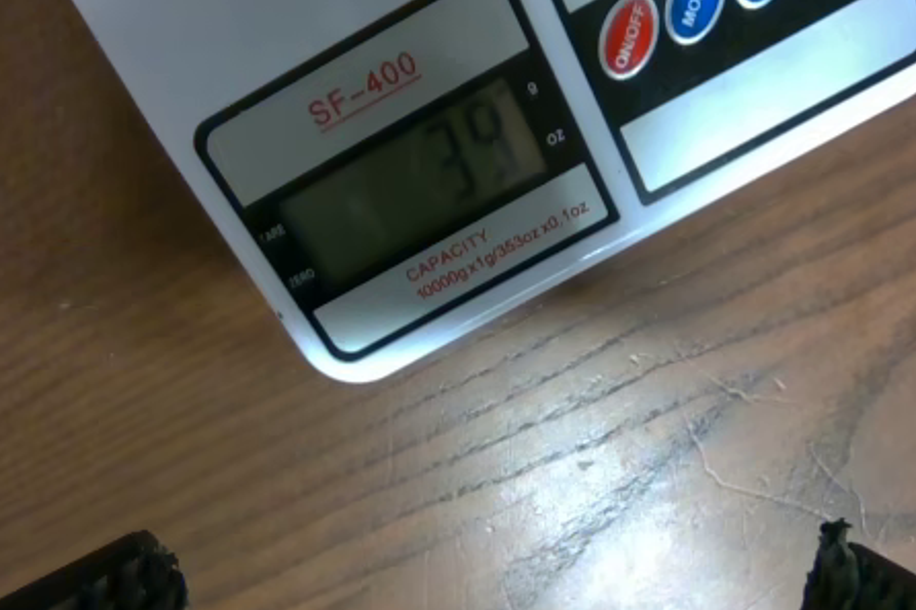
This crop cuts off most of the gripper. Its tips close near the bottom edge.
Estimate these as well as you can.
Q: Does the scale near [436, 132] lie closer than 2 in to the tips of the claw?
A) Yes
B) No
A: B
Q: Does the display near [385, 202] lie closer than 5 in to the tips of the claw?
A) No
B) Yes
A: B
